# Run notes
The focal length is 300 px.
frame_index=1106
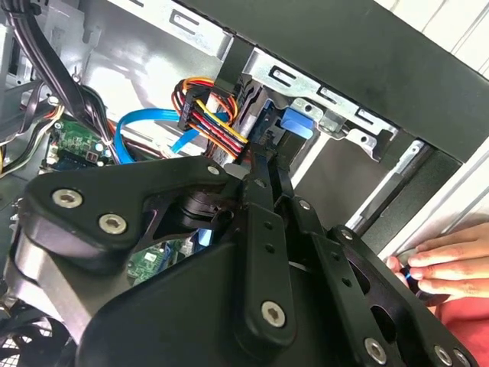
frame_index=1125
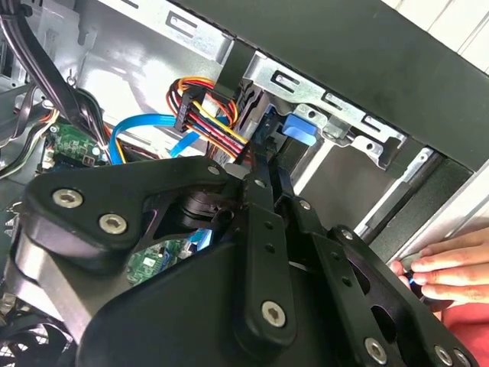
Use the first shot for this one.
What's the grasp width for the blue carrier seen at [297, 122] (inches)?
0.4 in.
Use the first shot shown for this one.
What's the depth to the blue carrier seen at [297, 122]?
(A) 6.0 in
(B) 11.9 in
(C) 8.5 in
A
